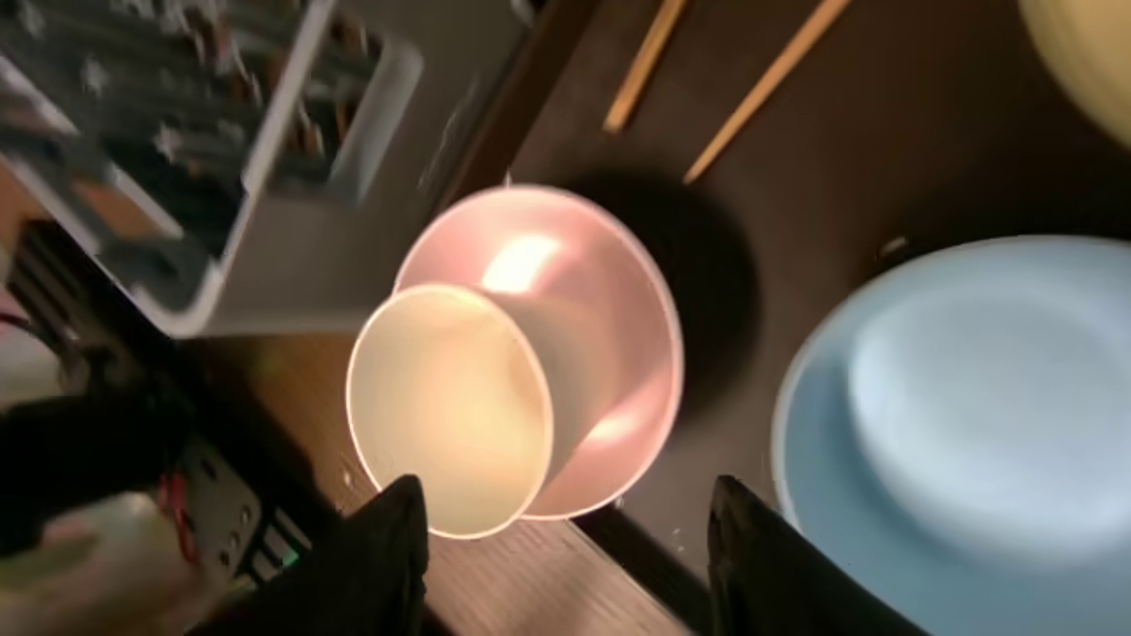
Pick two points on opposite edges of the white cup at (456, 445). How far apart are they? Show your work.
Physical span ~ 7.6 cm
Edge pixels: (422, 287), (477, 537)
Apparent span = sqrt((477 - 422)**2 + (537 - 287)**2) = 256 px
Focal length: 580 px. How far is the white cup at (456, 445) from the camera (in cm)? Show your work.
Depth = focal length * physical span / apparent span = 580 * 7.6 / 256 = 17.2 cm
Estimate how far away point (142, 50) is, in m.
0.32
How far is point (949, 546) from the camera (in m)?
0.19
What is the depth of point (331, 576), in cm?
6.2
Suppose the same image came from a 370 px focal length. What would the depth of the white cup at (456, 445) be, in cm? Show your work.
Depth = focal length * physical span / apparent span = 370 * 7.6 / 256 = 11.0 cm
